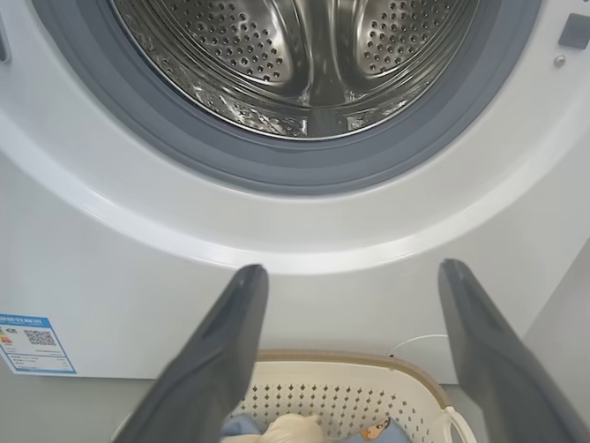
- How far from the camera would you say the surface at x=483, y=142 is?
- 31.7 centimetres
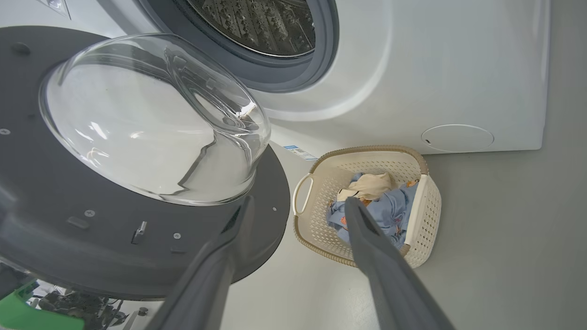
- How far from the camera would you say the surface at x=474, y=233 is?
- 37.3 centimetres
